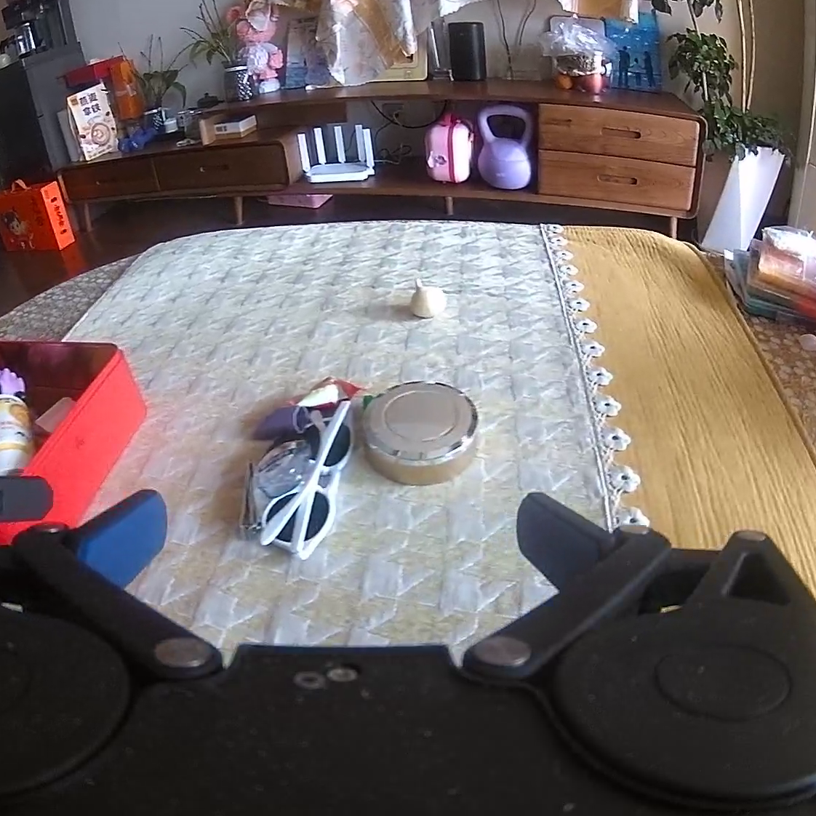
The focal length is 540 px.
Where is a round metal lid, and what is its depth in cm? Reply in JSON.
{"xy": [418, 423], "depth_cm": 34.3}
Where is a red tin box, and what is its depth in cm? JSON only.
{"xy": [78, 456], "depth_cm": 33.9}
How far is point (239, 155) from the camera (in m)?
1.809
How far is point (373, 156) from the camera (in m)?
1.808
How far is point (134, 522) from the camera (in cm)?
10.5
